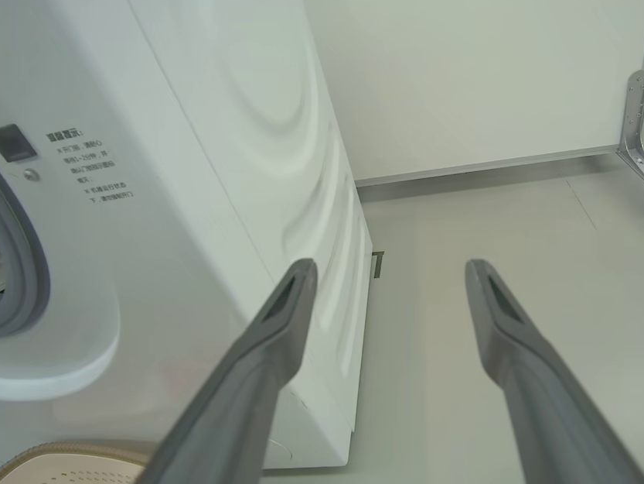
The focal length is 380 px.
In the actual world, pixel (10, 423) is how far from pixel (252, 120)? A rough figure will do.
0.47 m
Please determine how far apart pixel (519, 272) and pixel (465, 114) are. A rough figure will do.
0.36 m
Tell me the distance from the viewpoint to pixel (10, 423). A rough figure will do.
0.48 m
